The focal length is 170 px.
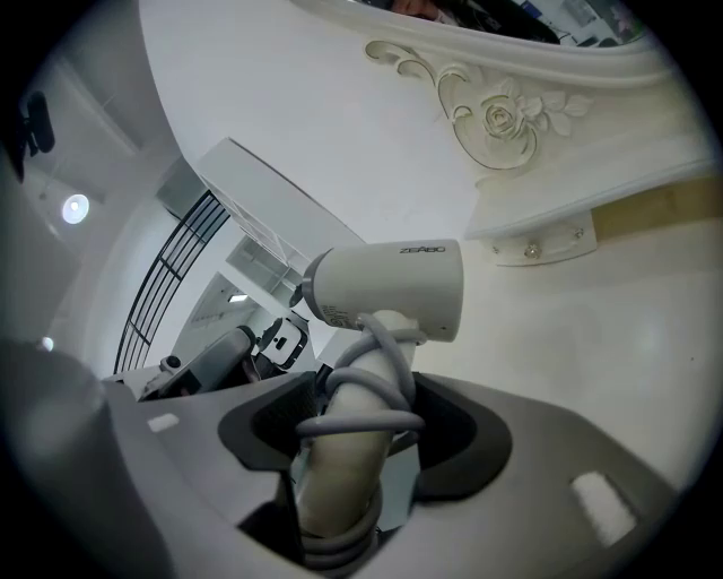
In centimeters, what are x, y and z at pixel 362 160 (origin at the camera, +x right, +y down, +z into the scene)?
(0.2, -35.9, 41.5)

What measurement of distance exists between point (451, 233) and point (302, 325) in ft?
8.01

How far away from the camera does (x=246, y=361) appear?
131mm

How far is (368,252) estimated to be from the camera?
11.4 centimetres

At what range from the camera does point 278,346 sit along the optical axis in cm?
186.6

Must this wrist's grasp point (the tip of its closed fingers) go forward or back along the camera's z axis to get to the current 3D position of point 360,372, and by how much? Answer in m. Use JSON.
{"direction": "back", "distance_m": 0.024}

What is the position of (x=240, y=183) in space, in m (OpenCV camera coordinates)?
(-0.581, -0.496, 0.639)

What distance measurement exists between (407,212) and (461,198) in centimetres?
18.5

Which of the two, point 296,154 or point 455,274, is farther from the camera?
point 296,154

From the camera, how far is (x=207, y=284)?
221.3 centimetres

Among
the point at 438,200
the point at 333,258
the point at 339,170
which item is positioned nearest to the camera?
the point at 333,258

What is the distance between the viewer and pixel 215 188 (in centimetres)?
75.1

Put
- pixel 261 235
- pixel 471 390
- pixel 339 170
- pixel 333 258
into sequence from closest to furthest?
pixel 471 390
pixel 333 258
pixel 339 170
pixel 261 235

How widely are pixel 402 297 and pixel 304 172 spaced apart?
0.75m

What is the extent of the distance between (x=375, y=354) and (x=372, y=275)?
1.89 inches

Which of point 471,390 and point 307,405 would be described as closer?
point 471,390

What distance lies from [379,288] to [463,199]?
1.309 ft

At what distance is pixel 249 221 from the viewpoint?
89.6cm

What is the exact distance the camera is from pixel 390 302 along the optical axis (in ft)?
0.34

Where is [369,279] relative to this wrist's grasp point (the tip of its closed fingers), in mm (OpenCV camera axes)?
(12, -58, 1)

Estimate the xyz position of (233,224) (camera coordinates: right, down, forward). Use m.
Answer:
(-2.170, -1.064, 2.388)

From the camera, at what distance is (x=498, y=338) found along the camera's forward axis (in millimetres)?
188

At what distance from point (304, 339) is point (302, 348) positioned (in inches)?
4.68

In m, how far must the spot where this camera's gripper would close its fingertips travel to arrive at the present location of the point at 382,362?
0.03

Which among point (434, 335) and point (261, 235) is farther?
point (261, 235)

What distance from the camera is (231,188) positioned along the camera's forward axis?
2.048ft

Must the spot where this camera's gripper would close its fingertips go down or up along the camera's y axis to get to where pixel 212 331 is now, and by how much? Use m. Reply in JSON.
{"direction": "down", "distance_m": 1.104}
